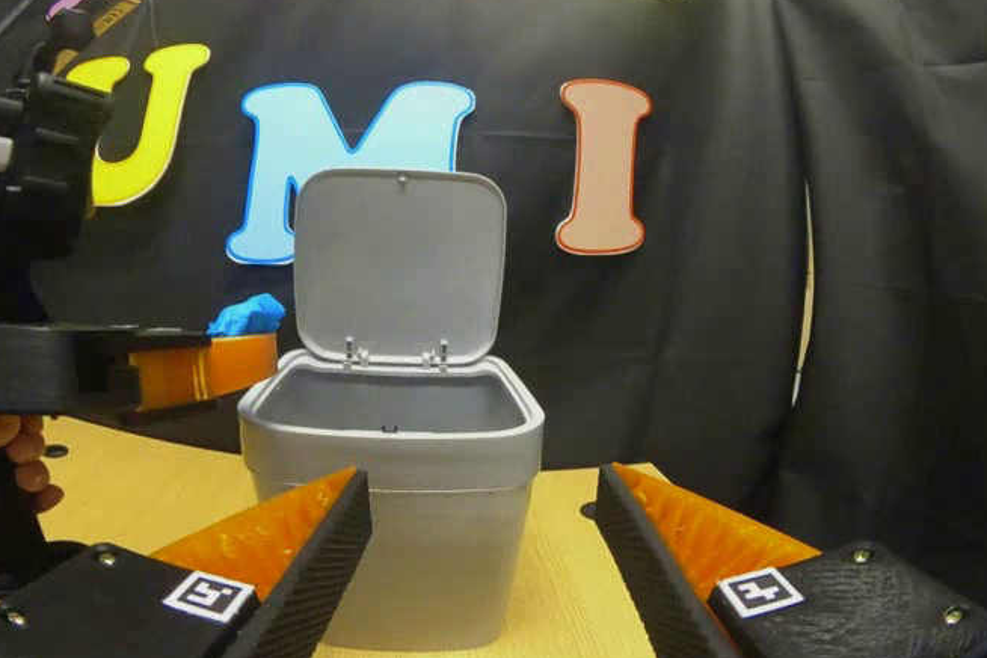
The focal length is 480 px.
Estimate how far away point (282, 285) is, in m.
0.644
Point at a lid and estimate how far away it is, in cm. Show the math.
Location: (399, 228)
Edges: (294, 262), (502, 270)
Span in the image = √((502 − 294)² + (270 − 262)²) = 208 px
Physical span ≈ 19.3 cm
Depth = focal length × physical span ÷ span in the image = 480 × 19.3 ÷ 208 = 44.5 cm
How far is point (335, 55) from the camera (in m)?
0.634
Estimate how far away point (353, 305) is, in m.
0.433
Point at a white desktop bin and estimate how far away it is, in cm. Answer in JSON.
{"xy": [393, 397], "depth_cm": 44.7}
